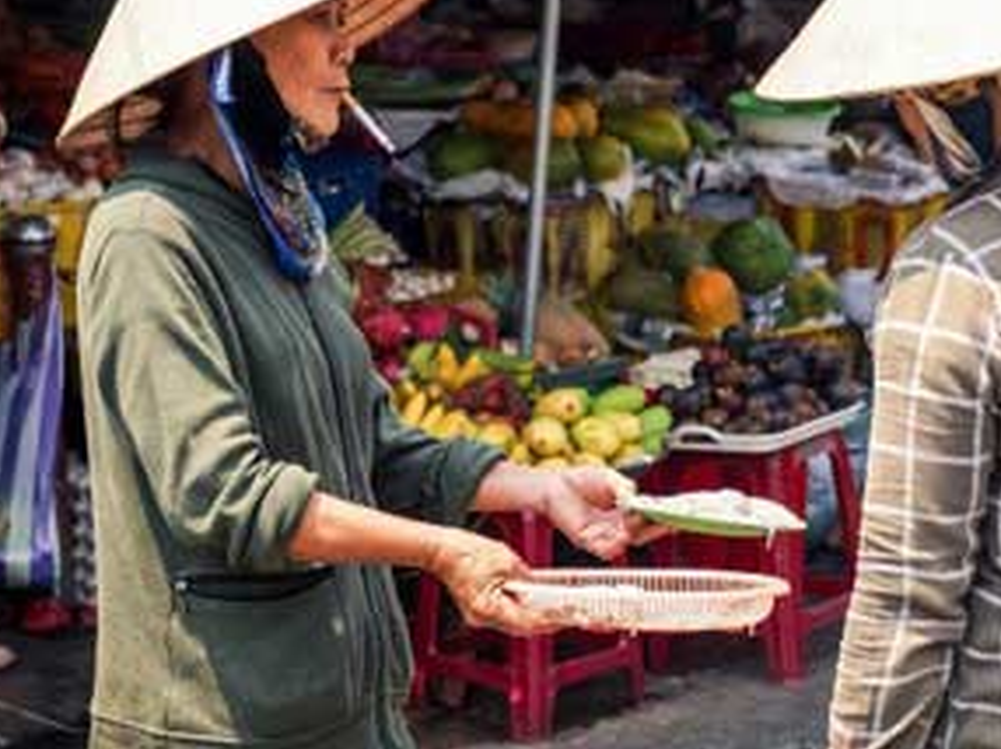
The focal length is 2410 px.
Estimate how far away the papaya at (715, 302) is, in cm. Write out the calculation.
Edge pixels: (711, 264), (711, 340)
True size ≈ 25.7 cm
Apparent size = 340 - 264 = 76 px
Distance = focal length · true size / apparent size = 2410 · 25.7 / 76 = 815.0 cm
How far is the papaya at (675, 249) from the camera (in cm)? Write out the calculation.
Edge pixels: (657, 222), (698, 266)
True size ≈ 21.3 cm
Apparent size = √((698 - 657)² + (266 - 222)²) = 60 px
Distance = focal length · true size / apparent size = 2410 · 21.3 / 60 = 855.5 cm
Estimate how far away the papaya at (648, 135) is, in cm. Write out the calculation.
Edge pixels: (606, 132), (690, 133)
True size ≈ 30.3 cm
Apparent size = √((690 - 606)² + (133 - 132)²) = 84 px
Distance = focal length · true size / apparent size = 2410 · 30.3 / 84 = 869.3 cm
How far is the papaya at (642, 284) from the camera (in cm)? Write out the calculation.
Edge pixels: (604, 288), (680, 288)
True size ≈ 26.2 cm
Apparent size = 680 - 604 = 76 px
Distance = focal length · true size / apparent size = 2410 · 26.2 / 76 = 830.8 cm
